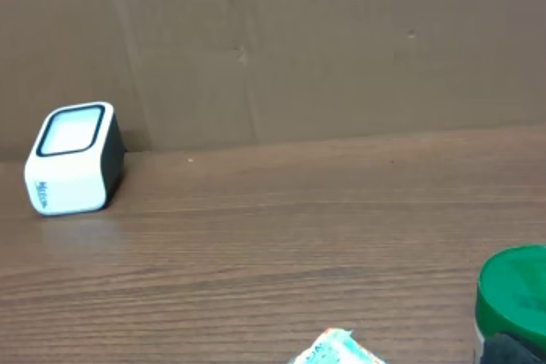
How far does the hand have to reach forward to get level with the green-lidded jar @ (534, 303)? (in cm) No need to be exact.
11
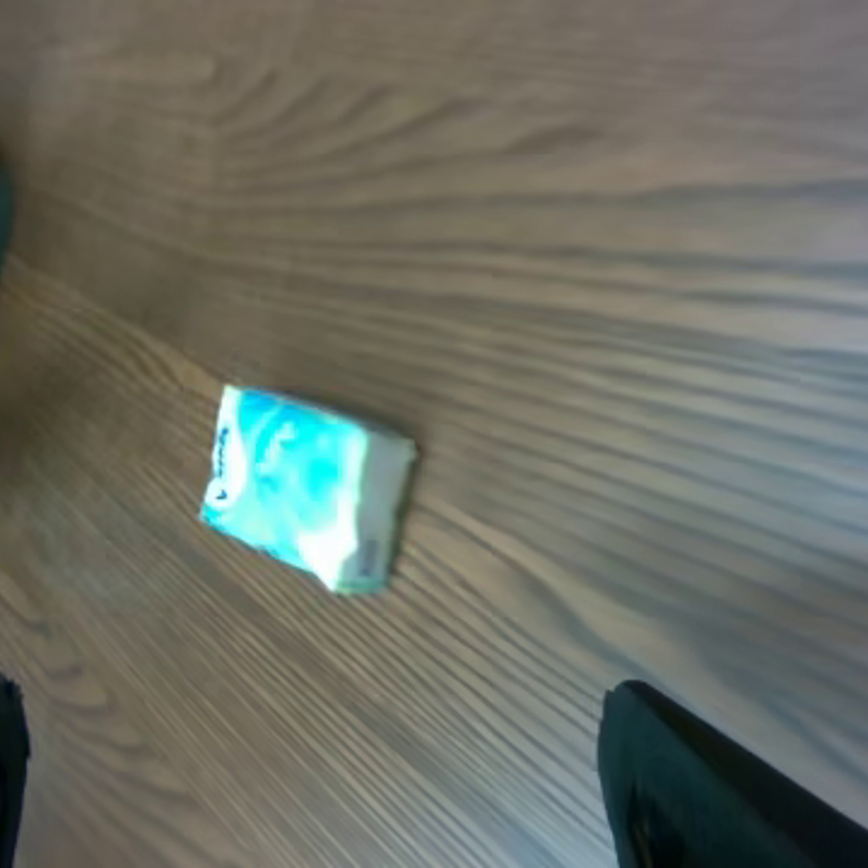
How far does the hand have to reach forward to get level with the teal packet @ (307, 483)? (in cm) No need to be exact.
14
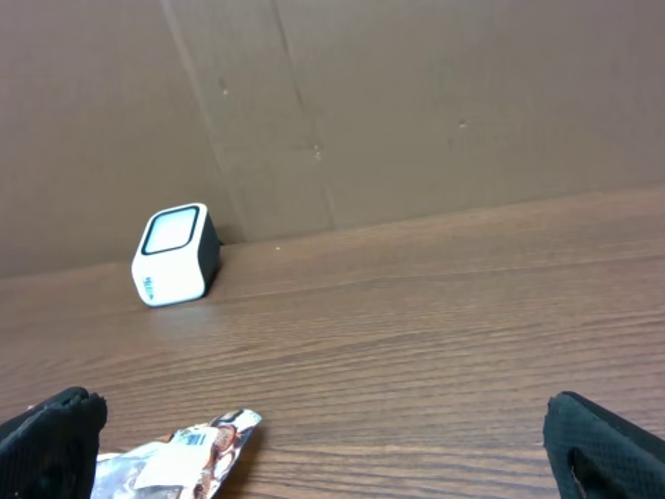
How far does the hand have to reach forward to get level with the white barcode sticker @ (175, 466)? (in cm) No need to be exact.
12
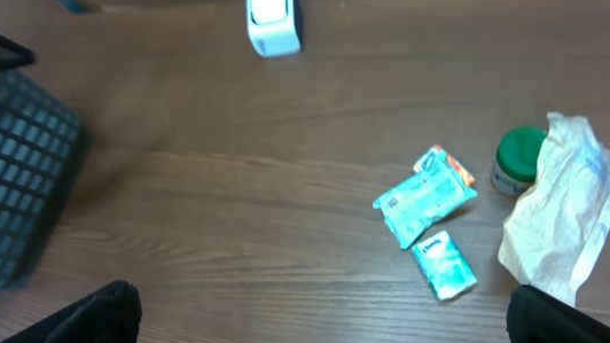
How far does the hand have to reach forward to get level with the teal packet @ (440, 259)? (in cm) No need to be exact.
31
